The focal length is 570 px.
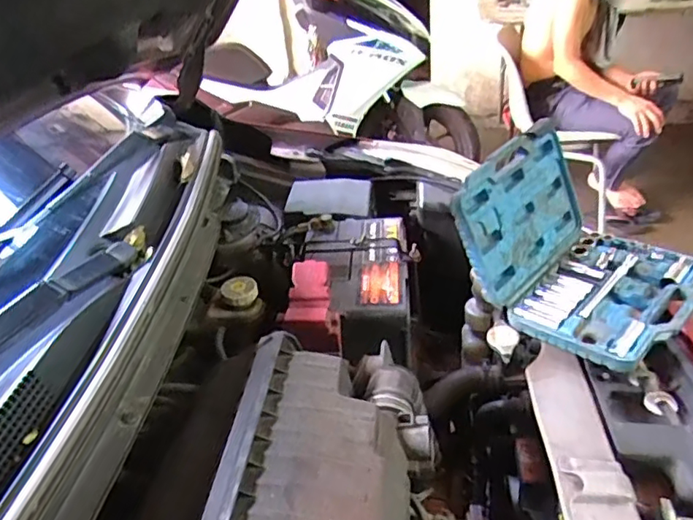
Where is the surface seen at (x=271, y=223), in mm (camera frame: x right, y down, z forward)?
(-141, -67, 1063)

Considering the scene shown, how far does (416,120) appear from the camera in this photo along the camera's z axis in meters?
2.378

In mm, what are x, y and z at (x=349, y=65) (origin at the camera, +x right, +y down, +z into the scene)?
(10, -697, 2042)

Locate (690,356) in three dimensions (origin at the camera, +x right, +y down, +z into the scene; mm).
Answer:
(438, 122, 728)

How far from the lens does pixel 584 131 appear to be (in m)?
2.140

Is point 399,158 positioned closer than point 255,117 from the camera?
Yes

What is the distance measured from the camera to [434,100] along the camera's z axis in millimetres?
2329

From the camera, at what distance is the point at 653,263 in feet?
2.739

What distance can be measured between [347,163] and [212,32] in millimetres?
338

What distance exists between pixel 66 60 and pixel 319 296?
0.391 m

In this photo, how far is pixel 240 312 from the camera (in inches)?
33.96

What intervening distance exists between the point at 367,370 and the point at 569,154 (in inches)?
69.35

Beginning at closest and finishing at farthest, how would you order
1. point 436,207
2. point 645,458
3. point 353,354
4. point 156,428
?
point 645,458 < point 156,428 < point 353,354 < point 436,207

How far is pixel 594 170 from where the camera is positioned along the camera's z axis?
224.8 centimetres

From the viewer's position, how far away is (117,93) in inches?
40.97

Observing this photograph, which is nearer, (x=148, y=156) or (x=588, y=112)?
(x=148, y=156)

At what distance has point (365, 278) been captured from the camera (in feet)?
2.697

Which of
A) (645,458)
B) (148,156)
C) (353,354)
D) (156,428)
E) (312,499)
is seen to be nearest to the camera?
(312,499)

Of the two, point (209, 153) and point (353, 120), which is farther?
point (353, 120)

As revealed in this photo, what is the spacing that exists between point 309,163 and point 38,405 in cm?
71.5

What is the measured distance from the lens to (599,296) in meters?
0.797

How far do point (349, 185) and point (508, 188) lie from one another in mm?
340

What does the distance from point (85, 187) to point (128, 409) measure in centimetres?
32.4
